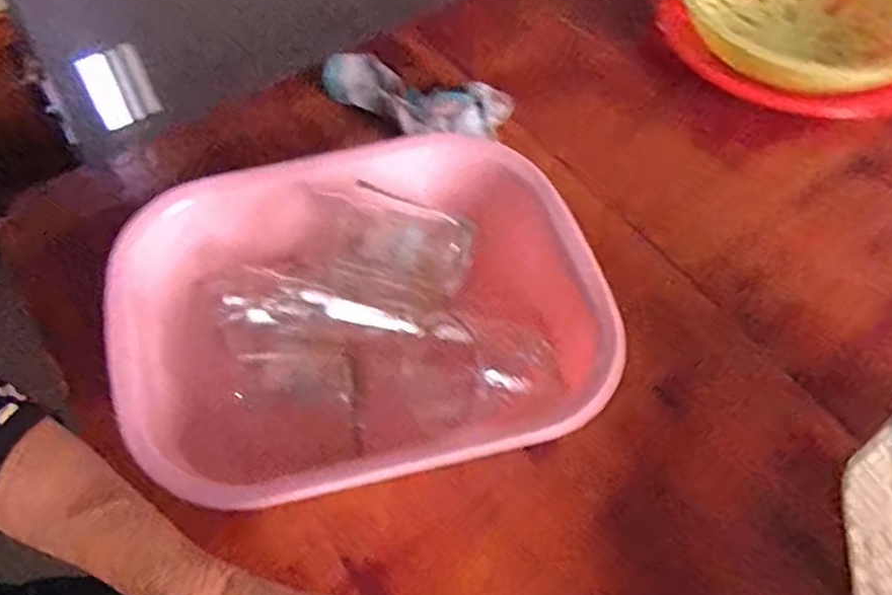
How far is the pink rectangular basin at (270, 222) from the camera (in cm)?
46.3
